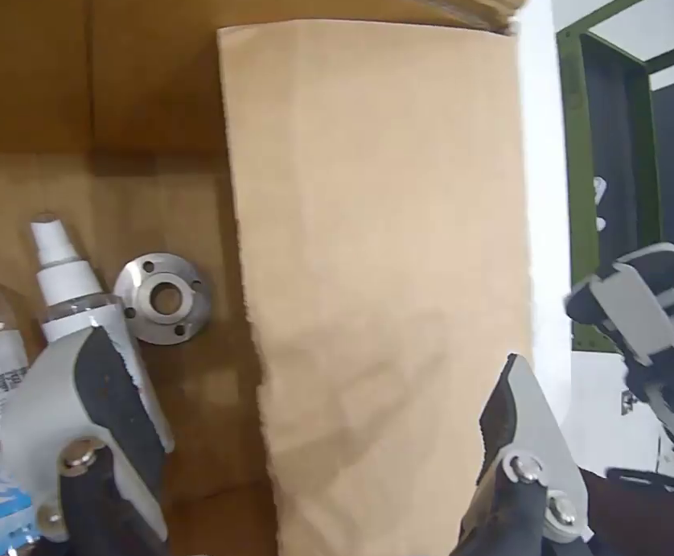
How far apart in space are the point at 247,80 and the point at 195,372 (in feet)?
0.556

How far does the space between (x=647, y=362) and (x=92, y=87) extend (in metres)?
0.297

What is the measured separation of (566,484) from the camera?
79 millimetres

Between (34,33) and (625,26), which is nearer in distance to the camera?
(34,33)

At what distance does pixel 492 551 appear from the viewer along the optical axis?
0.191 feet

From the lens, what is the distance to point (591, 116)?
0.912m

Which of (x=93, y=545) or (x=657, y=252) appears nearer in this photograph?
(x=93, y=545)

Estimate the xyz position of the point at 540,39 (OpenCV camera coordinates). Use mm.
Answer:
(230, -268, 474)

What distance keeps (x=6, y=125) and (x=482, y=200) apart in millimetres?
225

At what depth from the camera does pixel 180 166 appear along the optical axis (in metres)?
0.248

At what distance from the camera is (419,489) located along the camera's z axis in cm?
15.6

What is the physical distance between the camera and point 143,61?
16.1cm

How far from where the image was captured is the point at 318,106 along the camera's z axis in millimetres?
159

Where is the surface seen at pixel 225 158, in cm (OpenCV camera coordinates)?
(-7.4, -7.9, 26.4)

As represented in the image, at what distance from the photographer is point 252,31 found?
0.512ft

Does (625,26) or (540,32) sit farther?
(625,26)

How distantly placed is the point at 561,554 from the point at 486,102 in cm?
16.7
